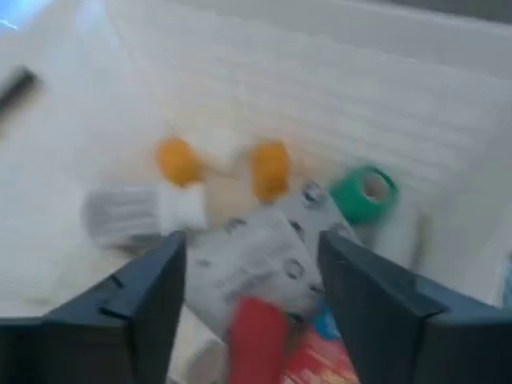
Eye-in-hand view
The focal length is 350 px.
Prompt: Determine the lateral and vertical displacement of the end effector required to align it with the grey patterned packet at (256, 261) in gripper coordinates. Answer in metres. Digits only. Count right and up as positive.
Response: 0.015, -0.112

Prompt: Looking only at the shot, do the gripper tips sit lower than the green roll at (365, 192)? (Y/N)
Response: Y

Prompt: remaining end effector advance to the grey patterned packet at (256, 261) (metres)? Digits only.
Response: 0.172

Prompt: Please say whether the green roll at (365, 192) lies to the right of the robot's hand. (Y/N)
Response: Y

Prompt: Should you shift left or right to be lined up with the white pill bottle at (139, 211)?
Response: left

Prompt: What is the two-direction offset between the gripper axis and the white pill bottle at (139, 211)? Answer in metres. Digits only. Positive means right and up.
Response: -0.092, -0.072

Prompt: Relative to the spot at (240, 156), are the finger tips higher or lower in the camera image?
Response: lower

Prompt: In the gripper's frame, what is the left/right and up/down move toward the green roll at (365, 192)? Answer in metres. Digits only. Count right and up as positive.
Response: 0.114, -0.056

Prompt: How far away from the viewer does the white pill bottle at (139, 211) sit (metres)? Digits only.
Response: 0.315

